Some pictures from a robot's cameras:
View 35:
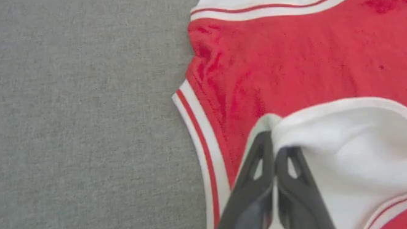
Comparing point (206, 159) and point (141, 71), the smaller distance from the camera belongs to point (206, 159).
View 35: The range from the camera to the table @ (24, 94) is 24.2 centimeters.
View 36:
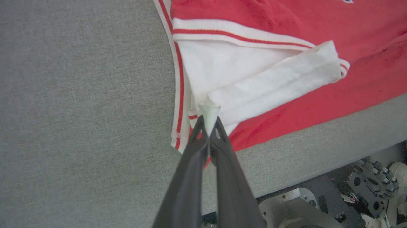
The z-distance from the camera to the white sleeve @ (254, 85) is 12.0 centimeters.
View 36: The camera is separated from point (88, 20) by 14.4 centimeters.
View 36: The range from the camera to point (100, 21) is 14.5 centimeters.
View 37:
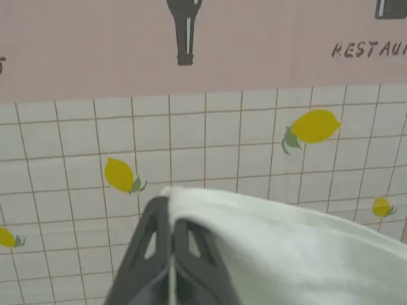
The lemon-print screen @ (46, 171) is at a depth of 51.9 centimeters.
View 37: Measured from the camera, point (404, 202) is 67.6 centimeters away.
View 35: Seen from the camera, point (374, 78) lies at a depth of 21.7 centimeters.
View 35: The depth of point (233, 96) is 21.8 centimeters.
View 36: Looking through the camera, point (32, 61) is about 13.8 centimeters away.
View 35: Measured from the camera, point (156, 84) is 23.3 centimeters away.
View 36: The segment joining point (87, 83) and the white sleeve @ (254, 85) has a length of 15.1 centimeters.
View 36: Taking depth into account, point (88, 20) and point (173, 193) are 17.6 centimeters apart.
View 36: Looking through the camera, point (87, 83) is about 14.3 centimeters away.
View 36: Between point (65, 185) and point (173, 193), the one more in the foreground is point (173, 193).
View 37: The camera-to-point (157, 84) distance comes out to 51.4 centimeters.
